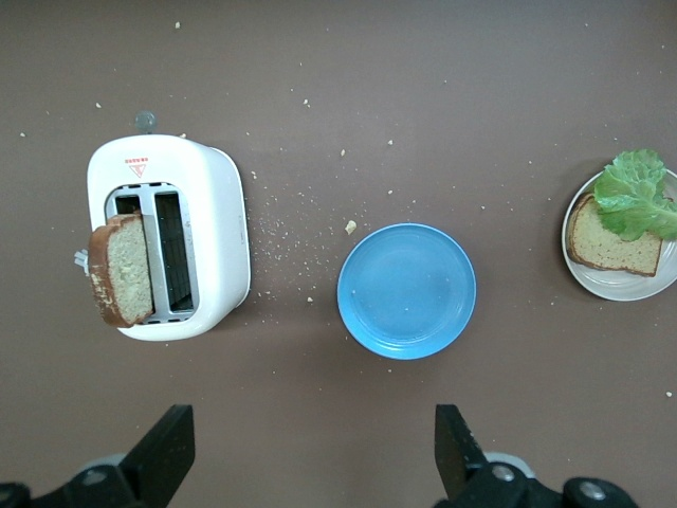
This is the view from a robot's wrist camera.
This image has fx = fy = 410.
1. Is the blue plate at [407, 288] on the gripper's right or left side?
Right
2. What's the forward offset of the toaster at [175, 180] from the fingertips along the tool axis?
About 26.8 centimeters
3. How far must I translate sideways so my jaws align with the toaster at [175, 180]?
Left 16.2 centimeters
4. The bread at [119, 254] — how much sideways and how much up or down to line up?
Left 20.1 centimeters / up 4.6 centimeters
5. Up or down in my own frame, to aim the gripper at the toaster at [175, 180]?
Up
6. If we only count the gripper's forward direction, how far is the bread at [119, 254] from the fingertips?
About 22.5 centimeters
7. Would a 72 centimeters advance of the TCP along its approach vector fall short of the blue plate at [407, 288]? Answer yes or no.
No
